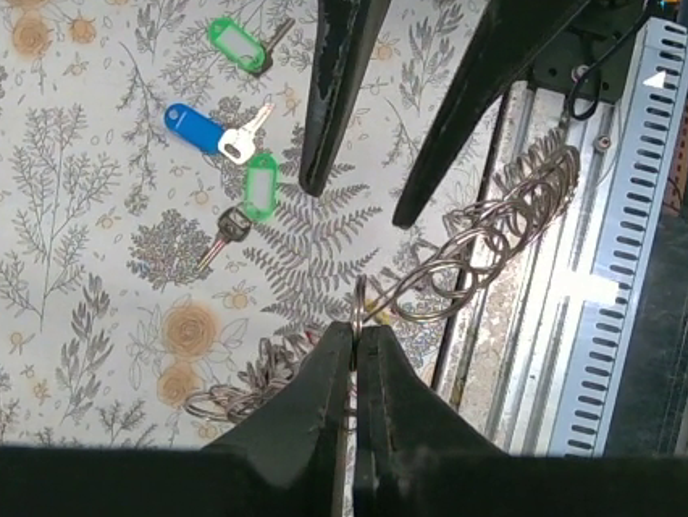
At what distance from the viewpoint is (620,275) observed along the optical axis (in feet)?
1.498

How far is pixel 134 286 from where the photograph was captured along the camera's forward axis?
1.526ft

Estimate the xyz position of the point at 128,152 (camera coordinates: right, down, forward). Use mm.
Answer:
(-159, -78, 469)

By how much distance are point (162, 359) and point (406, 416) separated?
0.404 m

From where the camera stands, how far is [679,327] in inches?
26.30

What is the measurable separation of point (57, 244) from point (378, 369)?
42.1 cm

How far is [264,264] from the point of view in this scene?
46.3 centimetres

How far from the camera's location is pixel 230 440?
81mm

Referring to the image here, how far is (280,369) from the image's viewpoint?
46.0cm

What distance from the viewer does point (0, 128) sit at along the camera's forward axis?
18.59 inches

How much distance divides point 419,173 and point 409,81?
1.154ft

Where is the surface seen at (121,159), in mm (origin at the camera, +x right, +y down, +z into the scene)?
(-164, -74, 469)

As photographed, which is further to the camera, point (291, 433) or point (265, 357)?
point (265, 357)

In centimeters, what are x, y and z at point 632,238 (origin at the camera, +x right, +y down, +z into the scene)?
(21.4, -1.5, 45.7)

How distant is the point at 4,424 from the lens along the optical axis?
46.3 cm

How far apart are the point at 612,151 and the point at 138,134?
1.161 feet

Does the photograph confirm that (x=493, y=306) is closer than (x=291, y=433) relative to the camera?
No

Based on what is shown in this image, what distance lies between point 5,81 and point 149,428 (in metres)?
0.279

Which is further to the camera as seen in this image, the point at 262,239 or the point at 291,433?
the point at 262,239

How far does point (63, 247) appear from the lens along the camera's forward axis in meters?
0.467

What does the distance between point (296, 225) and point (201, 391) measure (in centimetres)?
14.0
